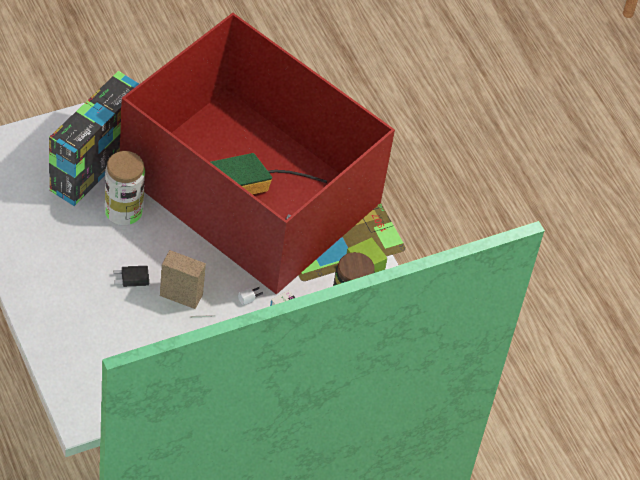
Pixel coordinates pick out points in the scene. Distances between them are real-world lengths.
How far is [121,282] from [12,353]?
2.776 feet

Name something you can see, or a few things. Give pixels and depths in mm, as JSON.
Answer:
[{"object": "plug", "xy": [248, 295], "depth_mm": 3904}, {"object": "box", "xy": [182, 279], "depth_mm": 3844}]

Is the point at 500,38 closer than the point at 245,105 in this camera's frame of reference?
No

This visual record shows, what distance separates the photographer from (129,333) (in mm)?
3857

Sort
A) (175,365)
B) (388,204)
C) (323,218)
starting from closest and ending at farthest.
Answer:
1. (175,365)
2. (323,218)
3. (388,204)

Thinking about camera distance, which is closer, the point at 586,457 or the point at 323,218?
the point at 323,218

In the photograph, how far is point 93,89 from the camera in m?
5.141

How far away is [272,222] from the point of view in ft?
12.441

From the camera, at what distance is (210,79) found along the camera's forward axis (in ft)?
13.550

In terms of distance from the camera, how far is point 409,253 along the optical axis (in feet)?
16.208

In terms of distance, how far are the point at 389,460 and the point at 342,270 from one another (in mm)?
346

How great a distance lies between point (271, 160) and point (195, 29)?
4.072ft

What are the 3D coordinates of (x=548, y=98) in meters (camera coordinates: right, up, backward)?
(0.560, 0.347, -5.261)

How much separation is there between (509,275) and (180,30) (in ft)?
6.633

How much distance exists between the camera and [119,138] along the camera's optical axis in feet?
13.213

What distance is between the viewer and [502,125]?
519.5 centimetres

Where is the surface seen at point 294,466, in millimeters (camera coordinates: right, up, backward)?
(-43, -386, -3659)

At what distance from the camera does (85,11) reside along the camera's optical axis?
5.286 meters
